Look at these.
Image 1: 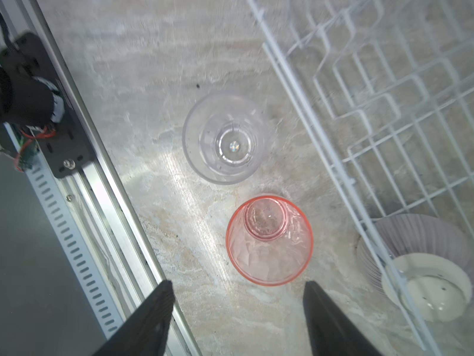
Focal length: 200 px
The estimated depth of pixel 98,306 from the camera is 32 centimetres.
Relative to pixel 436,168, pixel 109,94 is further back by 4 centimetres.
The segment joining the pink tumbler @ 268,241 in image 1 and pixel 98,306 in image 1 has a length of 29 centimetres.
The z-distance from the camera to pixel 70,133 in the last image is 30 centimetres.
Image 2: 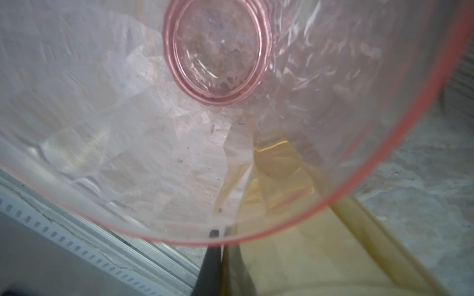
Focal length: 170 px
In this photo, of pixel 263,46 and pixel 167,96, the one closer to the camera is pixel 263,46.
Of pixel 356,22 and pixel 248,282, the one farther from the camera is pixel 356,22.
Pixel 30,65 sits 12 centimetres from the camera.
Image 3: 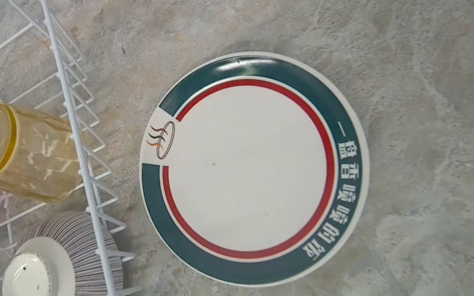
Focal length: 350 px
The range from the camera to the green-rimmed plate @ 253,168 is 31 centimetres.
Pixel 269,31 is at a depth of 34 centimetres.
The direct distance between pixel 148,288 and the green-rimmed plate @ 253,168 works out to 14 centimetres.
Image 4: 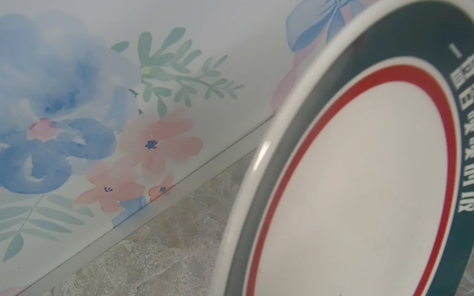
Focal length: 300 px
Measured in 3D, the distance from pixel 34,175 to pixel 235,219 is 26 centimetres.
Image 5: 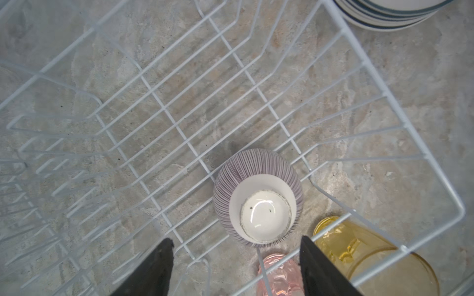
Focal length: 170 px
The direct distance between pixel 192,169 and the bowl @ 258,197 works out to 12 centimetres.
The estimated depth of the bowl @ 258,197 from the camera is 16 centimetres.
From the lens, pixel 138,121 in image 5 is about 24 centimetres away.
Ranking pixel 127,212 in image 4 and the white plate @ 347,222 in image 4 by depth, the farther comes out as pixel 127,212 in image 4.
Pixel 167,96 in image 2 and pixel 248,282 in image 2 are 11 centimetres apart.
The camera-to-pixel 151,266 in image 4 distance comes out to 30 centimetres.
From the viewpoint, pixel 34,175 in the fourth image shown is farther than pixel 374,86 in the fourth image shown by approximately 15 centimetres.
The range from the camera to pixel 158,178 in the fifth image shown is 25 centimetres.
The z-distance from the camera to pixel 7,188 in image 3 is 25 centimetres.
